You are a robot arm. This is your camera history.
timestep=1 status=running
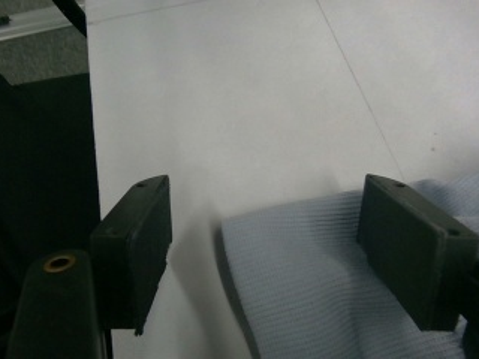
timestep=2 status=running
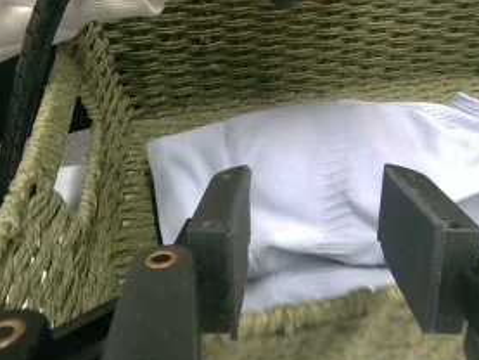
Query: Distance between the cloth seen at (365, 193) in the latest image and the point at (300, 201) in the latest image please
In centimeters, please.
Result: 3.8 cm
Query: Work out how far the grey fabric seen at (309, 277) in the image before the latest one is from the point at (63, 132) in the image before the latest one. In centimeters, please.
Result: 19.8 cm
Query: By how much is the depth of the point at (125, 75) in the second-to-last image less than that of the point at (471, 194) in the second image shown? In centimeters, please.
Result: 6.7 cm
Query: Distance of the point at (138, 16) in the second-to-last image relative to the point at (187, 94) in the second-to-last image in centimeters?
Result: 5.2 cm
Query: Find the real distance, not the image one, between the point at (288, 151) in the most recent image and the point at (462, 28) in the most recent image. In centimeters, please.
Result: 23.5 cm
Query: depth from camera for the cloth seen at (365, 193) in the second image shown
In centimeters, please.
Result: 20.7 cm
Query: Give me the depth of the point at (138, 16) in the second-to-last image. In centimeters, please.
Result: 15.1 cm
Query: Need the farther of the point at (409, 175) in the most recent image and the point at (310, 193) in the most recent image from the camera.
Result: the point at (310, 193) in the most recent image
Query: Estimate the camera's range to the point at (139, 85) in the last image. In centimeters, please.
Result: 33.4 cm
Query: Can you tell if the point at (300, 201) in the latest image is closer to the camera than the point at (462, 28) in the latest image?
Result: yes
